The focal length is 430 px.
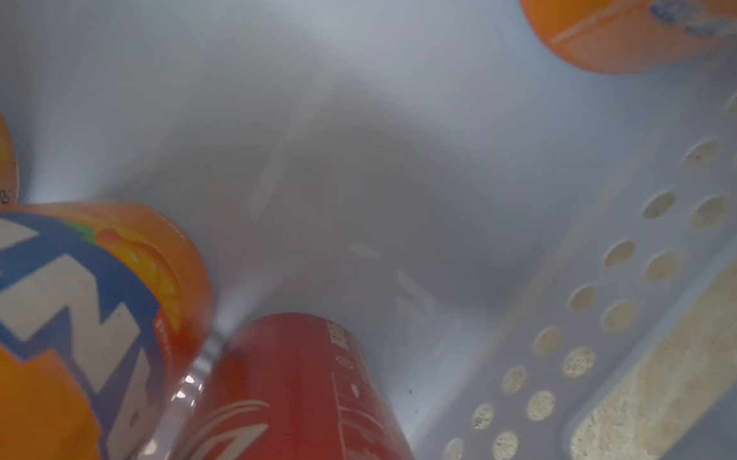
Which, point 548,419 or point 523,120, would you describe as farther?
point 523,120

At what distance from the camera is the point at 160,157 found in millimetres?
140

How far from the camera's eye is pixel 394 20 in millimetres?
146

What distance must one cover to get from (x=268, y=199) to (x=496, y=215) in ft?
0.252

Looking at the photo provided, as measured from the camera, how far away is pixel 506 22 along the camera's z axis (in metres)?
0.150

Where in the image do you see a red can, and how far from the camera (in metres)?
(272, 427), 0.071 metres

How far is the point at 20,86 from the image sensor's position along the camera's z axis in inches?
5.16

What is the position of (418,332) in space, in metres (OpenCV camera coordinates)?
(0.017, 0.036, 0.159)

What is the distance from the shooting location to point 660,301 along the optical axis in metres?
0.121

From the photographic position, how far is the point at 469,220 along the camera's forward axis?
0.156m

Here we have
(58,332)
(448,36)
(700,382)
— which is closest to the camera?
(58,332)

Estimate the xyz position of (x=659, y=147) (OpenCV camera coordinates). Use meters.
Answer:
(0.084, -0.021, 0.154)

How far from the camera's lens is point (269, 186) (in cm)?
14.6

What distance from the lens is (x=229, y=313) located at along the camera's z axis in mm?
150

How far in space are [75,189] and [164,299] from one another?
0.073 meters

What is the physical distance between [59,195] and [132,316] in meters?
0.089

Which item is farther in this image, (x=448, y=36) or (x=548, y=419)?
(x=448, y=36)
